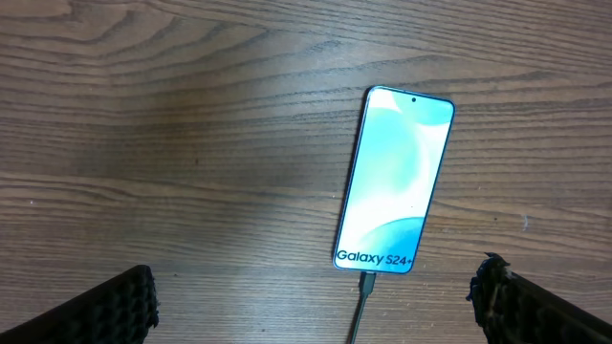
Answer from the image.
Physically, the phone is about 16 centimetres in length.
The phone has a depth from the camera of 25 centimetres.
